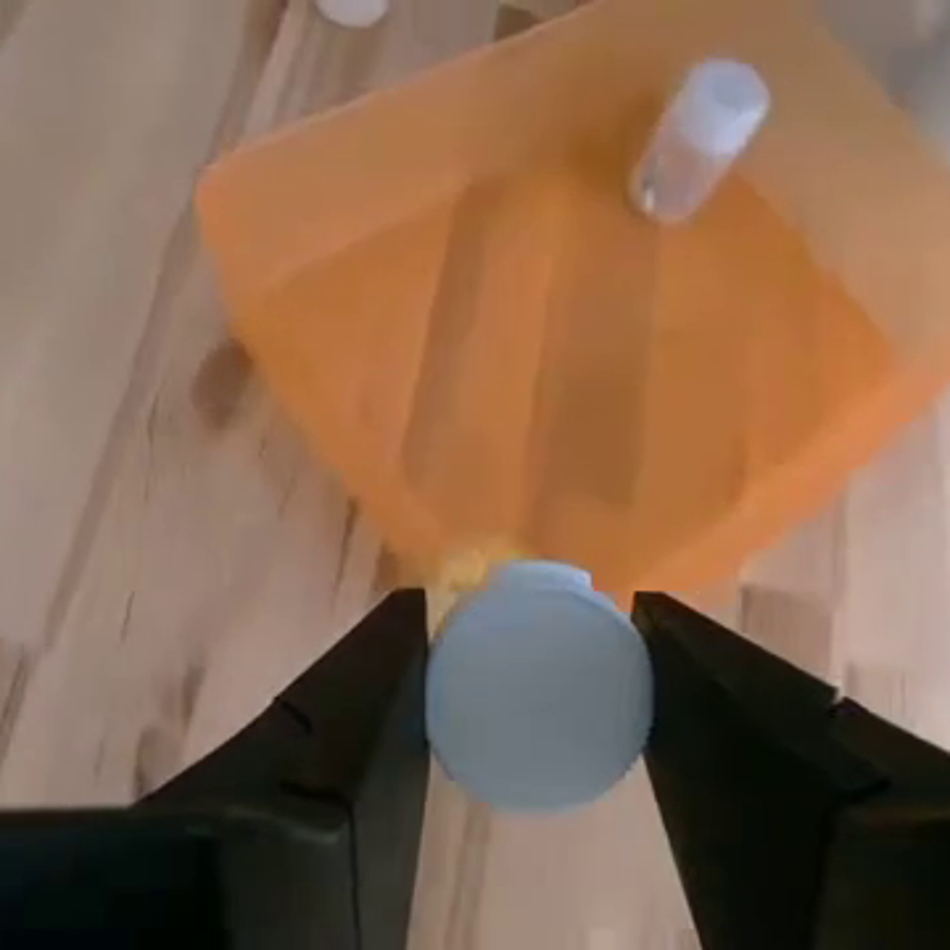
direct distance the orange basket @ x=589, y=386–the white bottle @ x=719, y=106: 110 mm.
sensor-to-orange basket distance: 318 mm.
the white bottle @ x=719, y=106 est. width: 31 mm.
